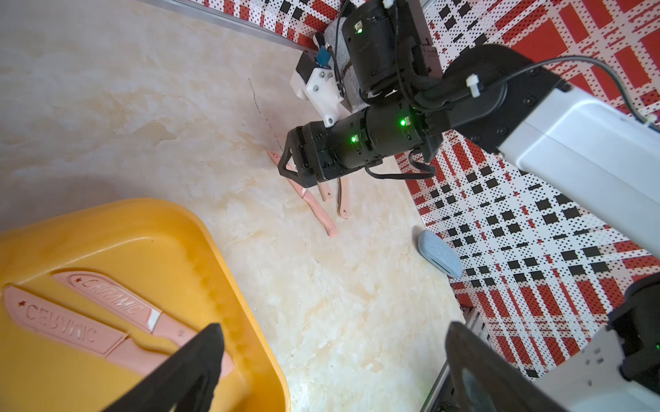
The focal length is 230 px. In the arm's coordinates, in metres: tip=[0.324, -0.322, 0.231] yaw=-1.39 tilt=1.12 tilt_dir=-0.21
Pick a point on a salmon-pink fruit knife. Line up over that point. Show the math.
Salmon-pink fruit knife: at (92, 338)
Where the gripper would land: (206, 339)
Error right in the image ≈ -0.088 m
Error up in the image ≈ 0.000 m
Image right, in the arm's axes = (cos(yaw), sin(yaw)) = (cos(-1.39), sin(-1.39)) = (0.180, -0.984)
Image up, in the arm's axes = (-sin(yaw), cos(yaw)) = (0.984, 0.180)
Move = error right · image right + error up · image up = -0.088 · (0.180, -0.984) + 0.000 · (0.984, 0.180) = (-0.016, 0.087) m
Goal = tip + move = (0.324, -0.322) + (-0.016, 0.087) = (0.308, -0.235) m
Distance to move = √((-0.016)² + 0.087²) = 0.088 m
Lined up to begin with (within 0.02 m)? 0.088 ≥ 0.02, so no
